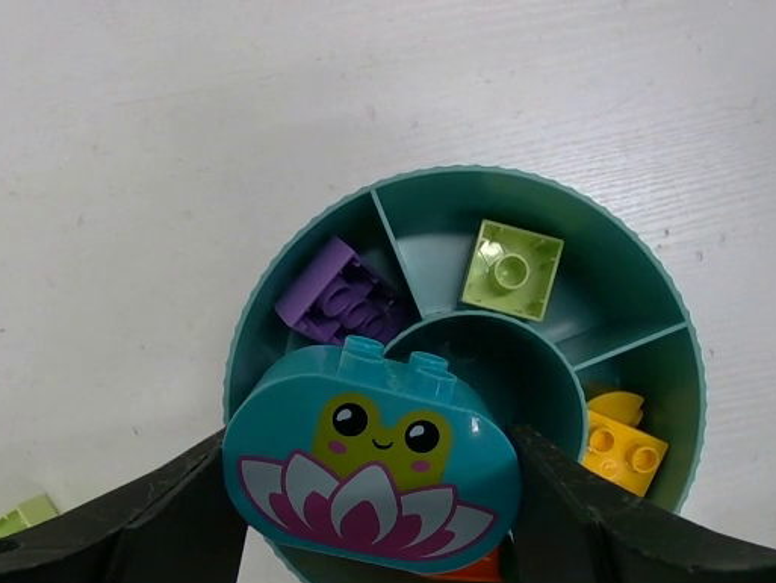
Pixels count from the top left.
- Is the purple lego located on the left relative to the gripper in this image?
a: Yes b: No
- a
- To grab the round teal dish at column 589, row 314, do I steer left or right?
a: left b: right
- b
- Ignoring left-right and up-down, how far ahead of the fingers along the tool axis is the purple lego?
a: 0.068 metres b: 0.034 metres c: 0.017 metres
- a
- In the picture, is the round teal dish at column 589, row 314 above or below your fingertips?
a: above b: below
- a
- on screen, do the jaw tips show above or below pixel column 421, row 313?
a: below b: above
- a
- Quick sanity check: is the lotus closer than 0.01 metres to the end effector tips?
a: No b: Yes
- a
